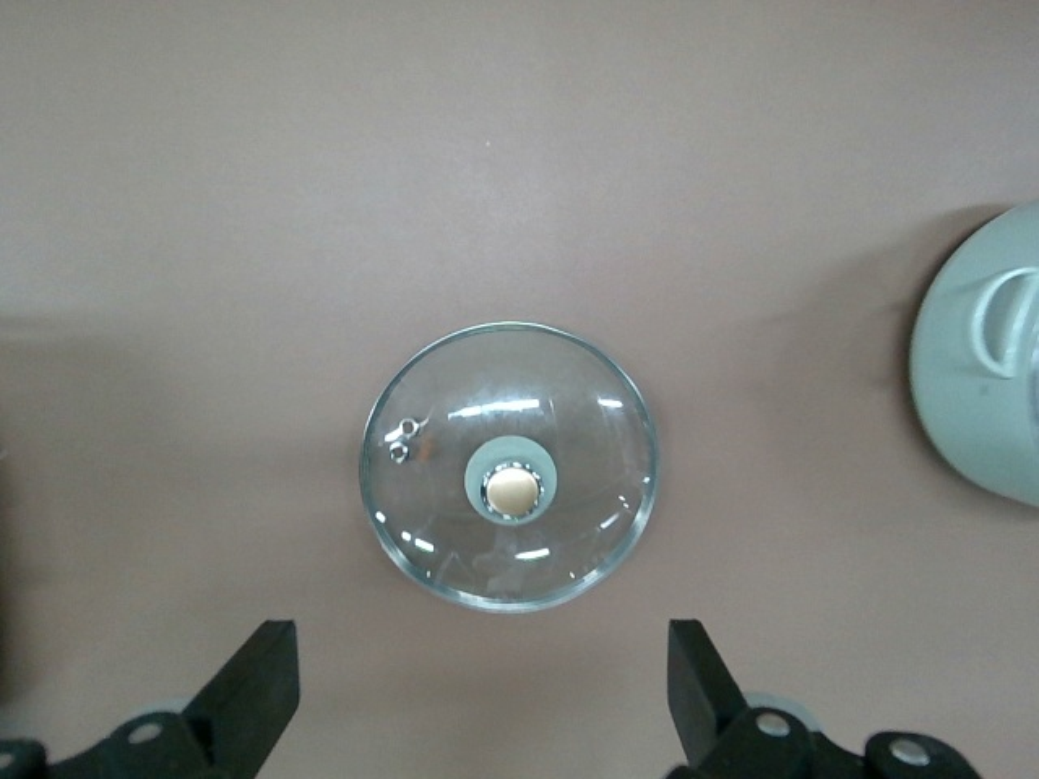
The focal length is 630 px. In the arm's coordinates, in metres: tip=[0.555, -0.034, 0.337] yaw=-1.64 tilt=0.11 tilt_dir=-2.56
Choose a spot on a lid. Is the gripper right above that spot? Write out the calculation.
Lid: at (510, 447)
Where the gripper would land: (483, 401)
Gap right in the picture: about 0.019 m
Gap up in the picture: about -0.027 m
Picture right, in the arm's axes = (cos(yaw), sin(yaw)) = (cos(-1.64), sin(-1.64)) = (-0.069, -0.998)
Picture up, in the arm's axes = (-sin(yaw), cos(yaw)) = (0.998, -0.069)
Move = gap right * picture right + gap up * picture up = 0.019 * (-0.069, -0.998) + (-0.027) * (0.998, -0.069) = (-0.028, -0.017) m
New position = tip + move = (0.555, -0.034) + (-0.028, -0.017) = (0.527, -0.051) m
Distance to move = sqrt((-0.028)^2 + (-0.017)^2) = 0.033 m
Lined up (within 0.02 m)? 0.033 >= 0.02, so no
